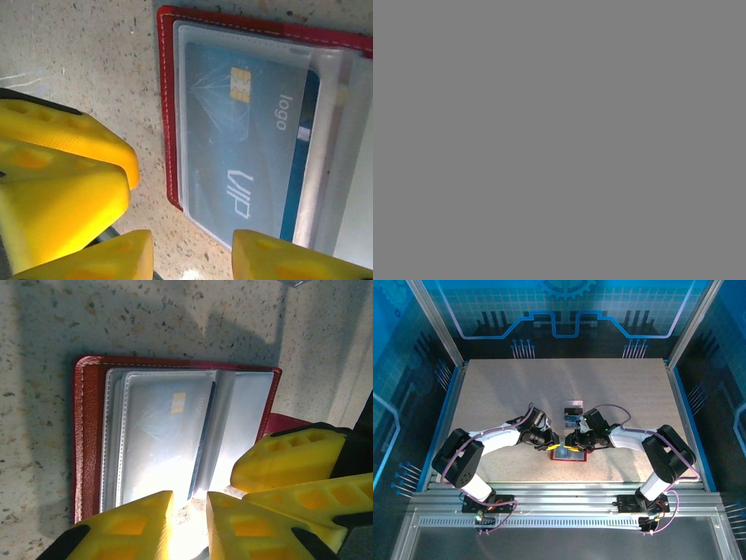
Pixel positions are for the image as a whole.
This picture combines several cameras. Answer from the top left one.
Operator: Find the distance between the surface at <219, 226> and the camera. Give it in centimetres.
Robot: 14.7
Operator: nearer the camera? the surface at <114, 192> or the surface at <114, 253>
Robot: surface at <114, 253>
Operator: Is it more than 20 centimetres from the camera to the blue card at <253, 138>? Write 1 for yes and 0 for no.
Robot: 0
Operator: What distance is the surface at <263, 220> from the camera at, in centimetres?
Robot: 12.1
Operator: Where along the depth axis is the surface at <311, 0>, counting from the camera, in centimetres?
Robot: 8.9
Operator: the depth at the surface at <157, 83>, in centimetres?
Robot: 16.3
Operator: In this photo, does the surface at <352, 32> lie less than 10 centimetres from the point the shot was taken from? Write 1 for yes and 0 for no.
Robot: 1
